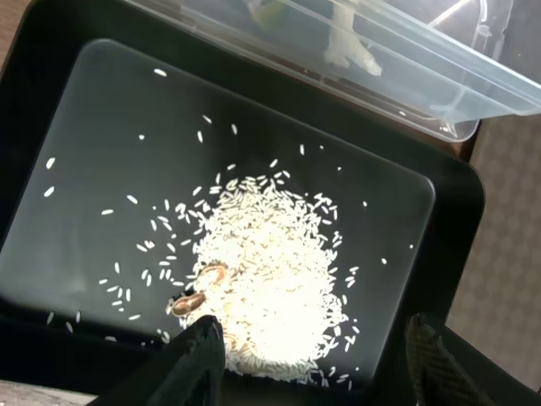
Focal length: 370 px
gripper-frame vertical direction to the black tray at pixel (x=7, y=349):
down
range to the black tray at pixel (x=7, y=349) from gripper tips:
18.3 cm
